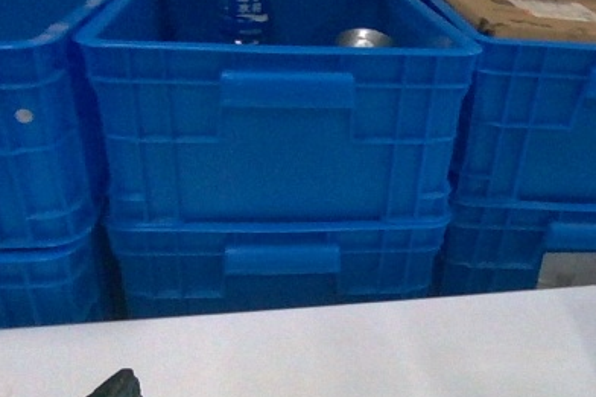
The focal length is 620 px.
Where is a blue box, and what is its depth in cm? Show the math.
Location: (295, 128)
Edges: (97, 95), (467, 88)
Apparent size = √((467 − 97)² + (95 − 88)²) = 370 px
Real size ≈ 29.4 cm
Distance = focal length × real size / apparent size = 620 × 29.4 / 370 = 49.3 cm
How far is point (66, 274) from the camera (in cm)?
49.7
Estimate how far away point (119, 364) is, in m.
0.462
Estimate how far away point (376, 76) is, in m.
0.488
